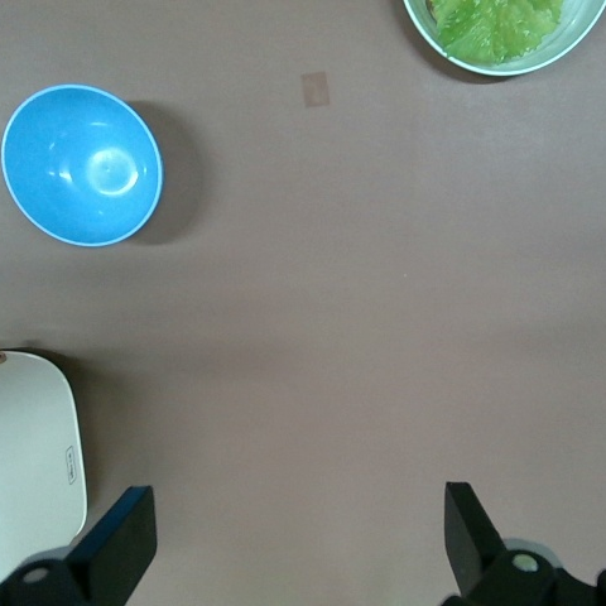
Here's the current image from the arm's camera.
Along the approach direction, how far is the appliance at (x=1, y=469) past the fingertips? around 0.226 metres
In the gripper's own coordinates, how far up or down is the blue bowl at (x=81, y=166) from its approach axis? 0.171 metres up
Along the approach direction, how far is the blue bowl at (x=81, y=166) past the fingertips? around 0.312 metres
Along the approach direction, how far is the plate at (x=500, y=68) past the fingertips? around 0.307 metres
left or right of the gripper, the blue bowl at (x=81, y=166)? left
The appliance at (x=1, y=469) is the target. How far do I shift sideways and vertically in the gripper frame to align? 0.262 metres left, then 0.090 metres down
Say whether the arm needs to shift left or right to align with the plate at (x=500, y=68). right
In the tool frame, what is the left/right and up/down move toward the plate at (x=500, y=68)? 0.163 metres right, then 0.257 metres up
